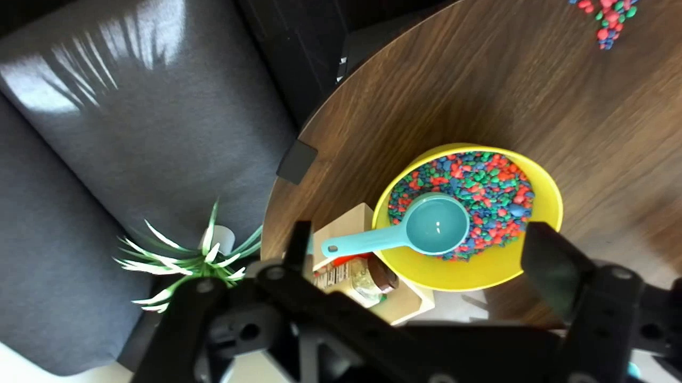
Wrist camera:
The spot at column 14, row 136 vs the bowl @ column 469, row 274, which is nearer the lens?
The bowl @ column 469, row 274.

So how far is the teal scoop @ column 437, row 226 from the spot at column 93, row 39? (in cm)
About 101.8 cm.

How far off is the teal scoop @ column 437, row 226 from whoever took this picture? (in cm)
About 37.6 cm.

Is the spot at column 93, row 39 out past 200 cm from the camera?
No.

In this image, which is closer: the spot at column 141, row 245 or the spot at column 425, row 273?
The spot at column 425, row 273.

